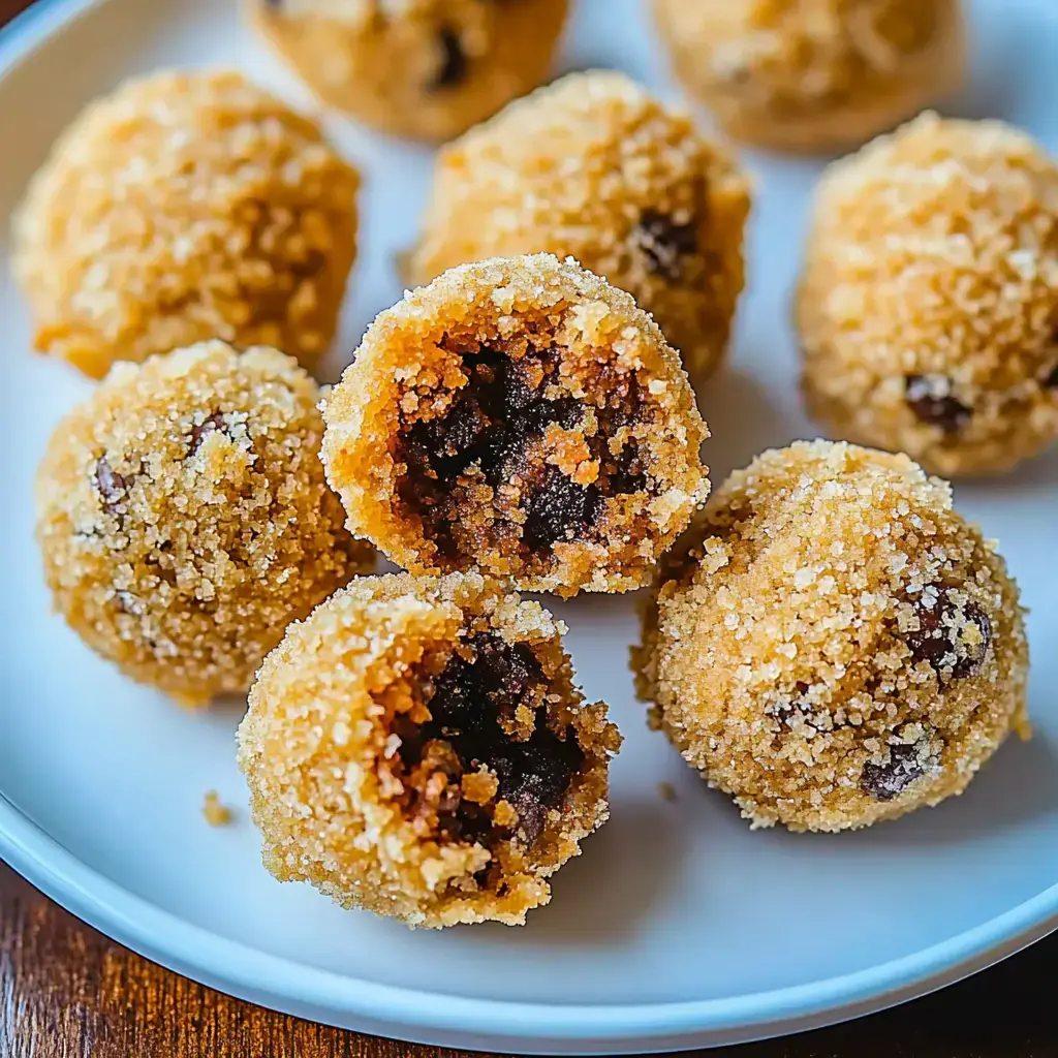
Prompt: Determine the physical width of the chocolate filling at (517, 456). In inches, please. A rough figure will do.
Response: I'd say 1 in.

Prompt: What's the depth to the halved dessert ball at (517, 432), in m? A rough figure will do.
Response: Maybe 0.20 m.

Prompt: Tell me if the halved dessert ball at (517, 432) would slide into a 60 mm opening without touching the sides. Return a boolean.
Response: True

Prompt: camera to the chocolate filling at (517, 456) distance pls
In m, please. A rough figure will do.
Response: 0.20 m.

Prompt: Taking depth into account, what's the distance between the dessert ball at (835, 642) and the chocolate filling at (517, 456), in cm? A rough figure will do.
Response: It comes to 4 cm.

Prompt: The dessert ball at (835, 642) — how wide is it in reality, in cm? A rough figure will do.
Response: 4 cm or so.

